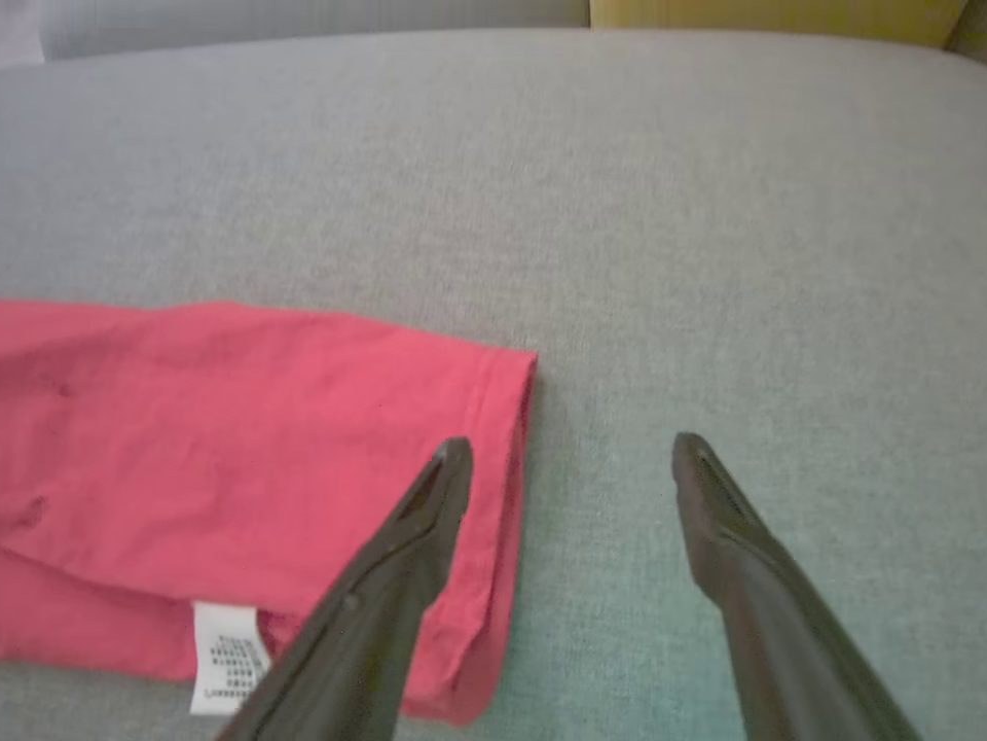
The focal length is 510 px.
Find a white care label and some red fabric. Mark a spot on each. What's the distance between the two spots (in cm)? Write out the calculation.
White care label: pixel (231, 651), depth ≈ 14.5 cm
Red fabric: pixel (168, 456), depth ≈ 16.4 cm
Difference across the image ≈ 6.5 cm
Depth difference = 16.4 - 14.5 = 1.9 cm
Total distance = √(difference across the image² + depth difference²) = √(6.5² + 1.9²) = 6.8 cm
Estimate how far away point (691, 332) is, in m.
0.194
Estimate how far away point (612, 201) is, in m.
0.225
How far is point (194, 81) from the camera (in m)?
0.293
